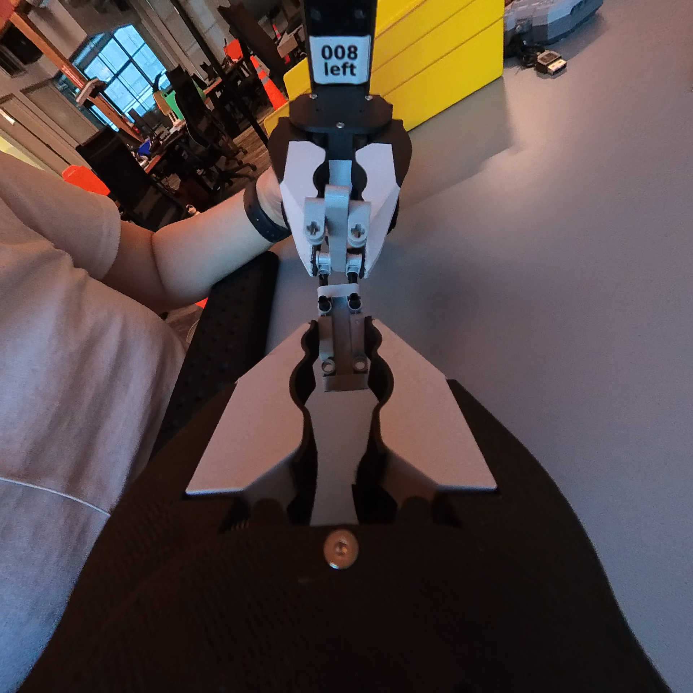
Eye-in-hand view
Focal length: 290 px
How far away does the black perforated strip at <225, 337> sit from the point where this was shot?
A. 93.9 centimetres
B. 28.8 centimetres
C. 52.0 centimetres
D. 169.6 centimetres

B.

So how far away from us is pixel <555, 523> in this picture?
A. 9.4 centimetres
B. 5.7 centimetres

B.

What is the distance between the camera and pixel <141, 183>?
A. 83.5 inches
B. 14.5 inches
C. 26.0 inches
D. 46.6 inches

A.

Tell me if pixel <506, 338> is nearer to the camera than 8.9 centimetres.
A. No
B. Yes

A.

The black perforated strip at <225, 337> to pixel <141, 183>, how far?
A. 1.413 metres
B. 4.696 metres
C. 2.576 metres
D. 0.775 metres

C.

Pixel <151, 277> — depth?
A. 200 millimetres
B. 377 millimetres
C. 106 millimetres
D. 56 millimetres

B.

